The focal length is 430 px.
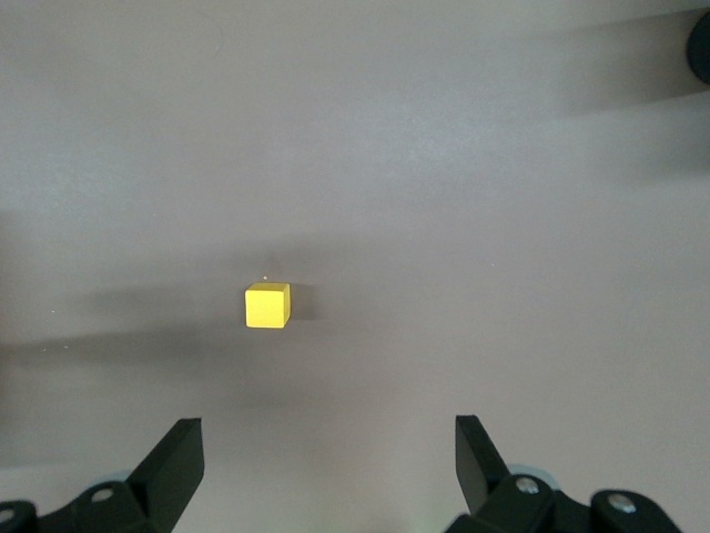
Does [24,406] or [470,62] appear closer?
[470,62]

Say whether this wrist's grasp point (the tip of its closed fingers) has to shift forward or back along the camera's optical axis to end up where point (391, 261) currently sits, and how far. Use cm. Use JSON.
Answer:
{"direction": "forward", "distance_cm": 41.8}

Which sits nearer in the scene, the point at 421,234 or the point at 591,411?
the point at 421,234

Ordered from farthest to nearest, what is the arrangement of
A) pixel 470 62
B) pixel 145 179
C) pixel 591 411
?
pixel 591 411 > pixel 145 179 > pixel 470 62

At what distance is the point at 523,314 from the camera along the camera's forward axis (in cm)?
59.0

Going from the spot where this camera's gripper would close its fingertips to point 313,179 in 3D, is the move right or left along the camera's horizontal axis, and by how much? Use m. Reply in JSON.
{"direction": "left", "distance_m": 0.048}

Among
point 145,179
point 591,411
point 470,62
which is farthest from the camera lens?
point 591,411

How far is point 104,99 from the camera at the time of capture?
55.4 centimetres

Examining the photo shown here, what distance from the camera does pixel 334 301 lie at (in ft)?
1.950

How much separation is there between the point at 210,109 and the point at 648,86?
55.5 cm

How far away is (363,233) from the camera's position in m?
0.576

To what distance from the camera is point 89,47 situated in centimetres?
54.3

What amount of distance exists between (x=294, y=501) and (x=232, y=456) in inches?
4.64

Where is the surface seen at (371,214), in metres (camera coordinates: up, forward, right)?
(0.071, 0.571, 0.018)

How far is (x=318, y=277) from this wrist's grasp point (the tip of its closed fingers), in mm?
430

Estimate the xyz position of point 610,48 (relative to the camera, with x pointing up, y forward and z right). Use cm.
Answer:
(27.1, 52.5, 31.2)

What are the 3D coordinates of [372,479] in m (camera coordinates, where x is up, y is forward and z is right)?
(-0.317, 0.643, 0.022)

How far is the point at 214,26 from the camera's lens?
1.752 ft

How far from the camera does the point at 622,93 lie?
53.4 cm

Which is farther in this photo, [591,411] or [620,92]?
[591,411]

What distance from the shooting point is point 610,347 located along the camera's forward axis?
23.41 inches

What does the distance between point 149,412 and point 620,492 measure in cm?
66.5

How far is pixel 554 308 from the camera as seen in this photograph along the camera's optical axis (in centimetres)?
58.7

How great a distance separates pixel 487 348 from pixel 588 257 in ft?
0.598

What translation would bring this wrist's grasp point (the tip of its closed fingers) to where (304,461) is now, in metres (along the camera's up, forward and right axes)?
(-0.229, 0.477, -0.069)

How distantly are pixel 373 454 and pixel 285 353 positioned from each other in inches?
7.93

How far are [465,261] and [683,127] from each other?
1.050ft
